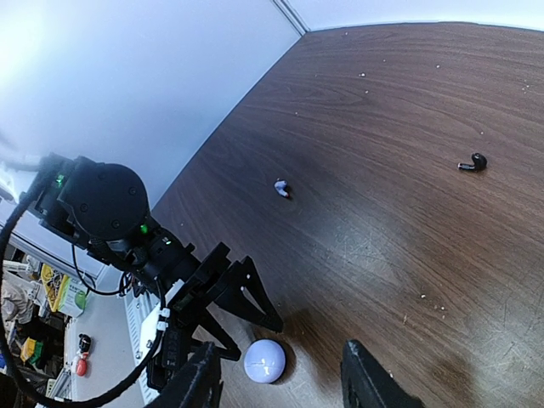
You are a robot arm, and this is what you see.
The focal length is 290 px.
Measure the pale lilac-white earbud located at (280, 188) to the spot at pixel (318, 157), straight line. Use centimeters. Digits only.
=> 7
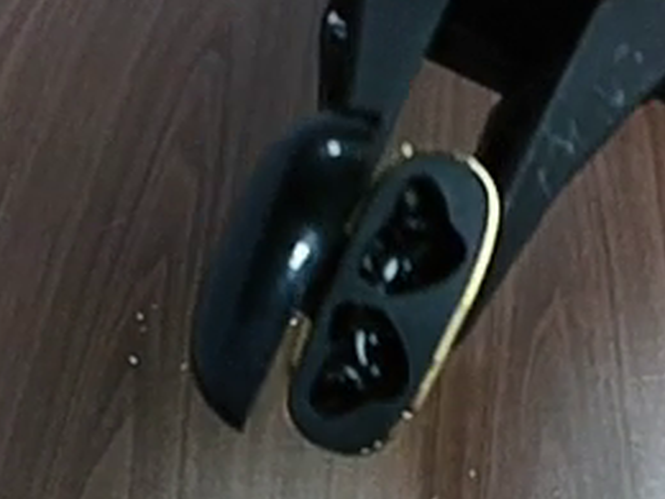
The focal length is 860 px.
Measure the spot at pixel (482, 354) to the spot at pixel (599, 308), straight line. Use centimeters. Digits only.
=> 6
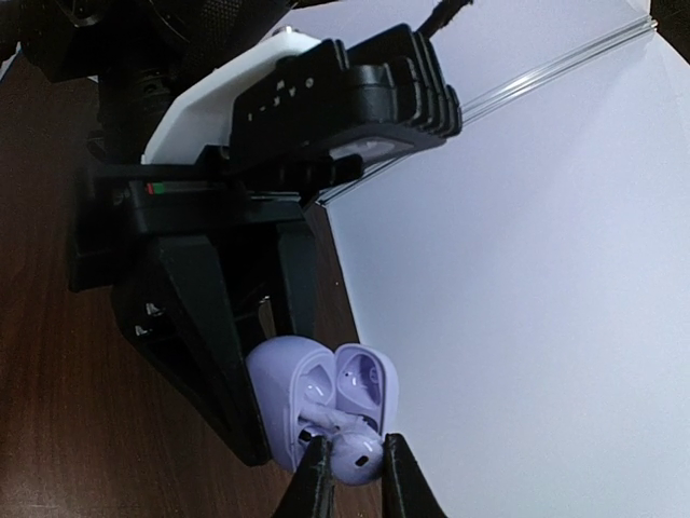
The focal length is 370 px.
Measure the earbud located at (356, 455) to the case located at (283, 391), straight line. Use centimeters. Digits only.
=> 3
